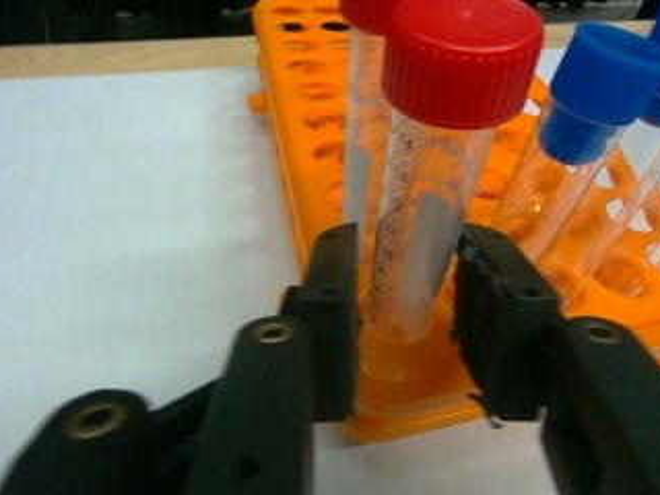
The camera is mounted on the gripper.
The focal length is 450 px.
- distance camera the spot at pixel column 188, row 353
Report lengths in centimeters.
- 15.8 centimeters.
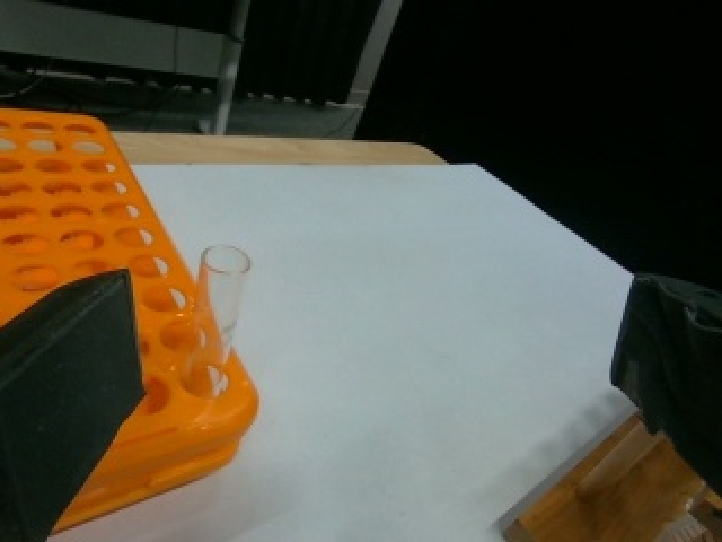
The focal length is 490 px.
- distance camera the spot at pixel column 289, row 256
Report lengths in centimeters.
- 34.5 centimeters.
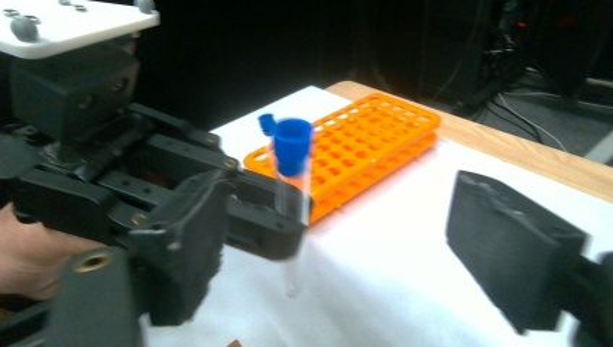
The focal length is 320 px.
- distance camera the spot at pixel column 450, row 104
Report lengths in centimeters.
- 157.2 centimeters.
